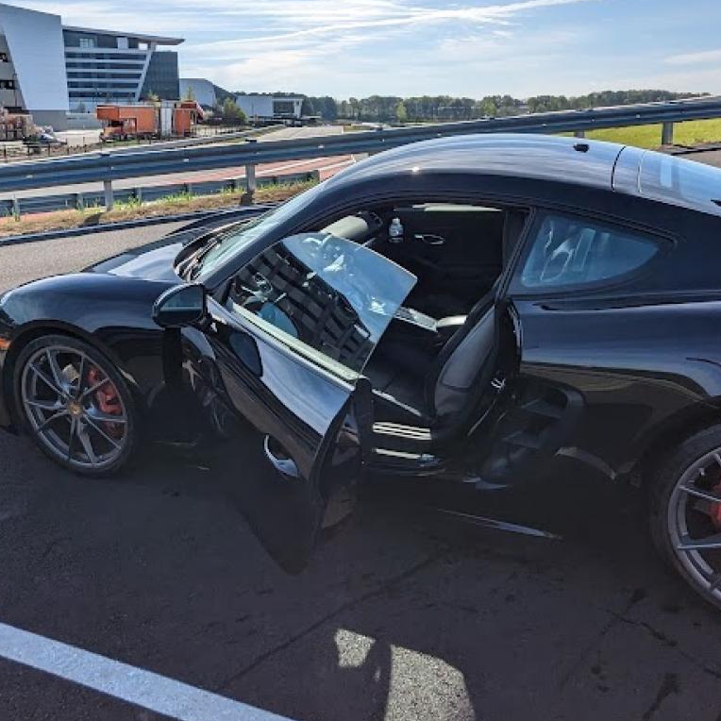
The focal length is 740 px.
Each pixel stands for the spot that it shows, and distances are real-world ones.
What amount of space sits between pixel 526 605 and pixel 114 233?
7509 millimetres

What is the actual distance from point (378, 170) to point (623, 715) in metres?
1.89

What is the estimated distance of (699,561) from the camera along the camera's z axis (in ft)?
8.09

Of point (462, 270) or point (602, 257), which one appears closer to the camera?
point (602, 257)

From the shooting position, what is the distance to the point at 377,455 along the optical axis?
2568 millimetres

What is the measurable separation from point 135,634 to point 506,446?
53.1 inches

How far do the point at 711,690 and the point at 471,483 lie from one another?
87 cm

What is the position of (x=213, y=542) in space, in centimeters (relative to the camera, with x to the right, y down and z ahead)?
(-57, 70, 293)

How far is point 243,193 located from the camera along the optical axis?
11136 mm

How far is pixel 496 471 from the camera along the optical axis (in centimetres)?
249

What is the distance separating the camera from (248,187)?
1062 centimetres

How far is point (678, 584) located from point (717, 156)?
10.6 m

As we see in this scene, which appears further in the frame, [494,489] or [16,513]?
[16,513]

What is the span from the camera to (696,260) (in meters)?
2.33

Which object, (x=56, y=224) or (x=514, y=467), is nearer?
(x=514, y=467)

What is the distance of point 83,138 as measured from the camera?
72221 millimetres

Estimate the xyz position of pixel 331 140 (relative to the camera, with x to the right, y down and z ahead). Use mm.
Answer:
(-414, -3167, 10308)

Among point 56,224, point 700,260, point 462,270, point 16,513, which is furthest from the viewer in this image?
point 56,224

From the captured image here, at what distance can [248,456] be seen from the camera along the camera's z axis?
8.76ft

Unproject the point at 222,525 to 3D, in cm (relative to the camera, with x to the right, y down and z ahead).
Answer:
(-56, 65, 303)

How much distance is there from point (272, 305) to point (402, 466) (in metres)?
0.74

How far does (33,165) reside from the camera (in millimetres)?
9521

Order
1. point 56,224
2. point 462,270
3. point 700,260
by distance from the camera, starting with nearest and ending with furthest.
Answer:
1. point 700,260
2. point 462,270
3. point 56,224
